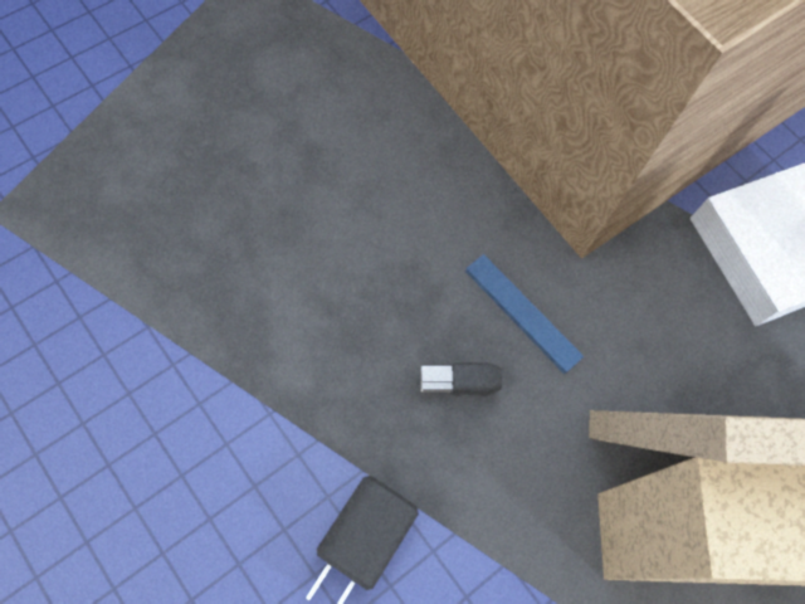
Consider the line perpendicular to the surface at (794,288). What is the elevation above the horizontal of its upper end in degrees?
approximately 90°
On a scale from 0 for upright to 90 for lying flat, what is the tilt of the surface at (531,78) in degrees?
approximately 0°
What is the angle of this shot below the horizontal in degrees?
approximately 68°
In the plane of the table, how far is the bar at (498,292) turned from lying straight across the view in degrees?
approximately 49°
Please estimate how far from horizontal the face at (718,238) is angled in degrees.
approximately 90°
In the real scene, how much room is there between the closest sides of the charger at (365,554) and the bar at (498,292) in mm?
approximately 103 mm
